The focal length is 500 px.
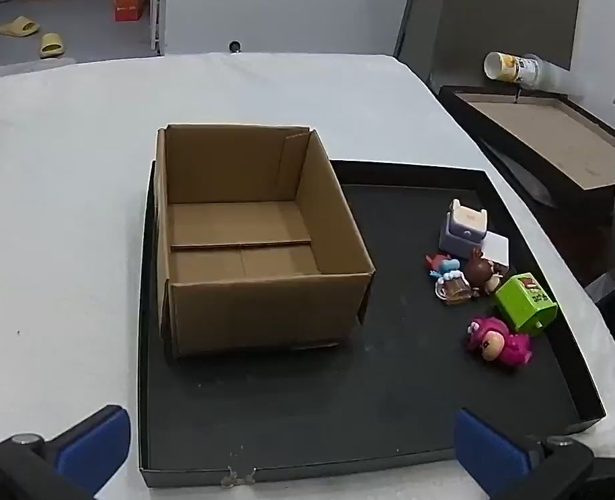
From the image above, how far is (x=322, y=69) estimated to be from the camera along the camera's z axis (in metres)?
0.863

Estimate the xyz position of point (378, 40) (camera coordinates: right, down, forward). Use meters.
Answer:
(0.285, -0.848, 1.894)

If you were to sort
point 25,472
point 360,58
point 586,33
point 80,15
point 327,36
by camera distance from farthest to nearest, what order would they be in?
point 80,15, point 327,36, point 586,33, point 360,58, point 25,472

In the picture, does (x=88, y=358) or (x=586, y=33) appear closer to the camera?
(x=88, y=358)

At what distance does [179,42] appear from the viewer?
5.602 feet

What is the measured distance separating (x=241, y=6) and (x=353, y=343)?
5.195 feet

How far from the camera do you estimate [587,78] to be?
104.9 cm

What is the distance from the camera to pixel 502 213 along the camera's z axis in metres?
0.591

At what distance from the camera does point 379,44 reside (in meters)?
1.907

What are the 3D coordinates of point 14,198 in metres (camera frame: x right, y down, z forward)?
(-0.344, -0.068, 0.519)

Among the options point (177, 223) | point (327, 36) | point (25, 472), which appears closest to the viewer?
point (25, 472)

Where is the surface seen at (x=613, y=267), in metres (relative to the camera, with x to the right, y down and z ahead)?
(0.561, 0.021, 0.798)

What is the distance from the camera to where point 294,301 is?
14.61 inches

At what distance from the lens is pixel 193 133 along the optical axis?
466 mm

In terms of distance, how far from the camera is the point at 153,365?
0.395 m

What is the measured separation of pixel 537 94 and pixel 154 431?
1080 millimetres

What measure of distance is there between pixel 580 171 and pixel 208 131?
0.683m

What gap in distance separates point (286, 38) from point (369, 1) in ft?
1.156

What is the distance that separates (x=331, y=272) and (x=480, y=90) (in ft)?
2.268

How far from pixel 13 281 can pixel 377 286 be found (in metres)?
0.365

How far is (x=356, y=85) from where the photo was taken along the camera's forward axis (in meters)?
0.832

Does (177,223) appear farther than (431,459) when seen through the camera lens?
Yes

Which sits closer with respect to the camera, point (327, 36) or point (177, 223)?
point (177, 223)
